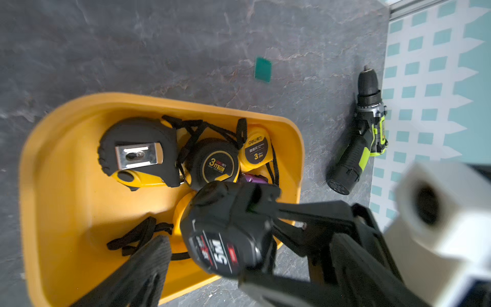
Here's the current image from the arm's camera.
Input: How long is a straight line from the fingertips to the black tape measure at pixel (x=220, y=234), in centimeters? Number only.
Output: 2.5
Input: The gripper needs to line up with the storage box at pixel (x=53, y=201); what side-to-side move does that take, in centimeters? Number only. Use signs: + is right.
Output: -13.4
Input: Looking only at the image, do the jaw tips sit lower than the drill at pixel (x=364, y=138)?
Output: yes
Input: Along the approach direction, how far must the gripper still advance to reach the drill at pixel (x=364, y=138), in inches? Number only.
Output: 11.1
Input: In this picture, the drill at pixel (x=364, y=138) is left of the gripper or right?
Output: right
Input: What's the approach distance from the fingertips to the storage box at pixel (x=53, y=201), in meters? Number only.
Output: 0.028
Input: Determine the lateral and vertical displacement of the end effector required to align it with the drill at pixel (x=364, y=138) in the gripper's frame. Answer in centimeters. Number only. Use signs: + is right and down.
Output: (25.7, 6.1)
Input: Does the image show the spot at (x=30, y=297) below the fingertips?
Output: yes
